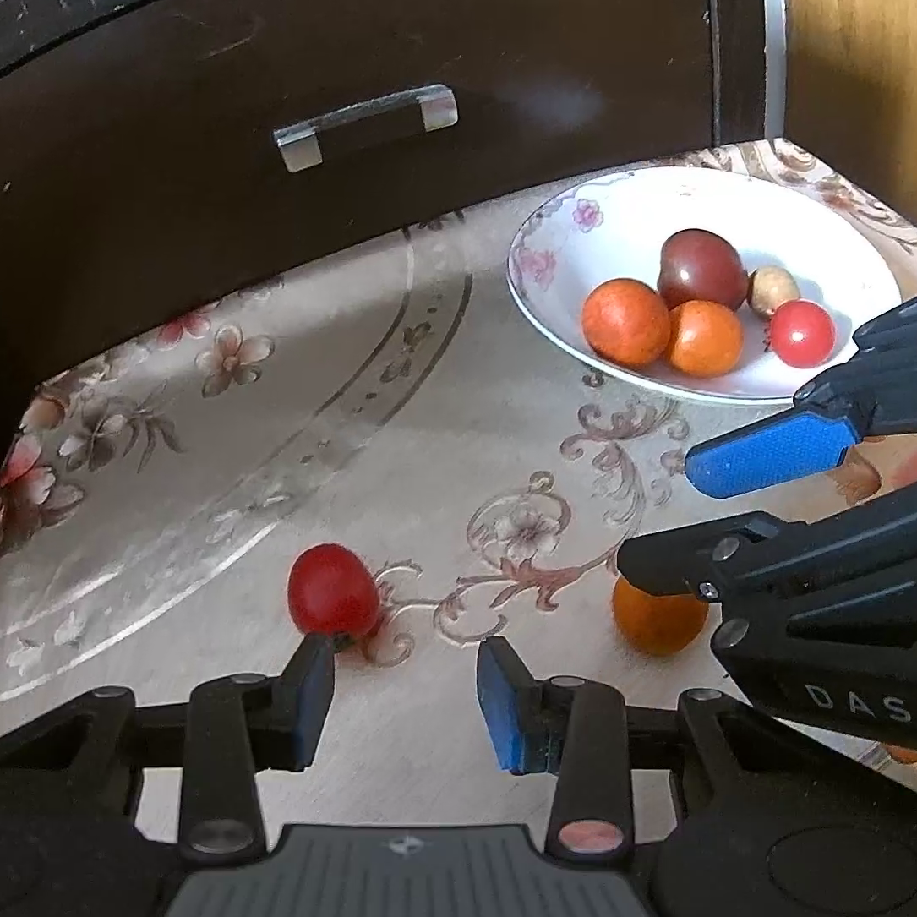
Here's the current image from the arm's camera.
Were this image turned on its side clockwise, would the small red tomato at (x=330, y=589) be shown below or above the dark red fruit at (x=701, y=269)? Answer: above
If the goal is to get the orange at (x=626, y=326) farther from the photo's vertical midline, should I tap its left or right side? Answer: left
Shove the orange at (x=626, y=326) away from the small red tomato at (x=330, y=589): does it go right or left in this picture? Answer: right
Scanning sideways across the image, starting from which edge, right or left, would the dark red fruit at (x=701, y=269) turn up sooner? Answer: right
